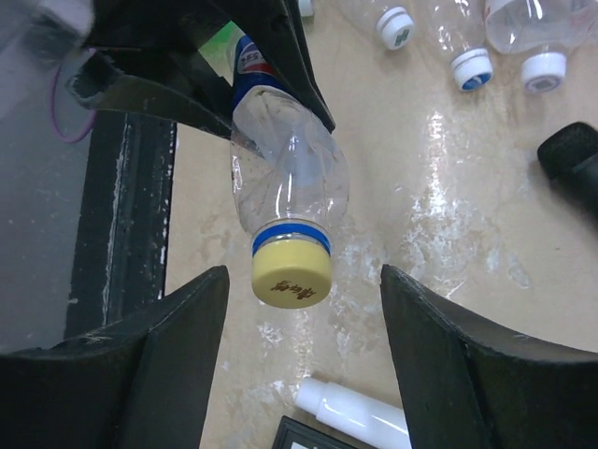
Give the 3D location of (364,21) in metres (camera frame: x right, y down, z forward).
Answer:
(0.058, -0.208, 0.363)

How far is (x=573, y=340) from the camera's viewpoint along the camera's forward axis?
279 mm

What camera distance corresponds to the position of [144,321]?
89 mm

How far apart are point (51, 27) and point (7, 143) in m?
0.51

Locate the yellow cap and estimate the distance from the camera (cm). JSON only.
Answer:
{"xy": [291, 272], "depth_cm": 12.7}

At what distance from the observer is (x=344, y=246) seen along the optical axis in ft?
1.11

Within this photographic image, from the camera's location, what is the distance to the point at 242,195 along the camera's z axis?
0.16m

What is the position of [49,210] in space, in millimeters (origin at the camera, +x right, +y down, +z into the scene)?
(-299, -24, 424)

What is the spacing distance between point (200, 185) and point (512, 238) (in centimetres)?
30.1

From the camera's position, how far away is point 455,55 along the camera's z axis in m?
0.33

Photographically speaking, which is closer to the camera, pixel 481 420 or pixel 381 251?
pixel 481 420

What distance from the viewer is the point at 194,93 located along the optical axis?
16.5 cm

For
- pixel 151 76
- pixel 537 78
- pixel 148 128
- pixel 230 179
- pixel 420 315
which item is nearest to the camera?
pixel 420 315

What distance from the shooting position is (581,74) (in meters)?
0.32

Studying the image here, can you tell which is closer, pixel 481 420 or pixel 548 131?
pixel 481 420

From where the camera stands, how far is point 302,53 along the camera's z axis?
197 mm

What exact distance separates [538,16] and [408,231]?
7.78 inches

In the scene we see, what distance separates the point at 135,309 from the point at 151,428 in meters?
0.33
